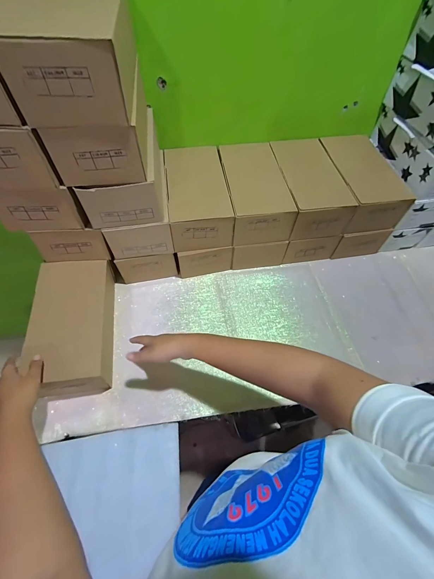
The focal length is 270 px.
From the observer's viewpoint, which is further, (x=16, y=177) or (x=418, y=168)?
(x=418, y=168)

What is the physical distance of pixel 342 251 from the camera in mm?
731

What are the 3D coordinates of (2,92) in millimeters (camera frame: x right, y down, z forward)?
(-271, -249, 335)

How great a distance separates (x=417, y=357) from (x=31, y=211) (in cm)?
87.6

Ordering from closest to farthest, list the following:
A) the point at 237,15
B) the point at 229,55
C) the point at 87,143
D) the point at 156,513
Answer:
the point at 87,143 → the point at 156,513 → the point at 237,15 → the point at 229,55

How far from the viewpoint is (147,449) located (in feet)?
1.667

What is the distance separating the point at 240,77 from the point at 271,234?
0.358 meters

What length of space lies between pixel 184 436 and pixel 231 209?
1018 millimetres

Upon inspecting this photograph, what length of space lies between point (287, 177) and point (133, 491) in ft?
2.383

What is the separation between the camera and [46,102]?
1.142ft

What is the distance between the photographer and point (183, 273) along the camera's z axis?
0.706 meters

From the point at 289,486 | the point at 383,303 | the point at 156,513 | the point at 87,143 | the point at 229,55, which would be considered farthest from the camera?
the point at 383,303

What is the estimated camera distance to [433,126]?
0.550m

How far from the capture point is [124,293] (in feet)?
2.239

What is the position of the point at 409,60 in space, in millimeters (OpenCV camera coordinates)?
(422, -504, 583)

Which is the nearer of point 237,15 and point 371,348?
point 237,15

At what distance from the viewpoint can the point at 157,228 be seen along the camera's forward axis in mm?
567

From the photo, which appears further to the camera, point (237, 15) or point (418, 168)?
point (418, 168)

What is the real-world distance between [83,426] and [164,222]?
44.3cm

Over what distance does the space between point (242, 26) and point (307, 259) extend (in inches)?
20.91

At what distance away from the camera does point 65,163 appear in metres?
0.424

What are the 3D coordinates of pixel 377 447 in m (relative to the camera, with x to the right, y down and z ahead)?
(0.145, 0.143, 0.240)

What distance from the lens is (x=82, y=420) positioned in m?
0.535
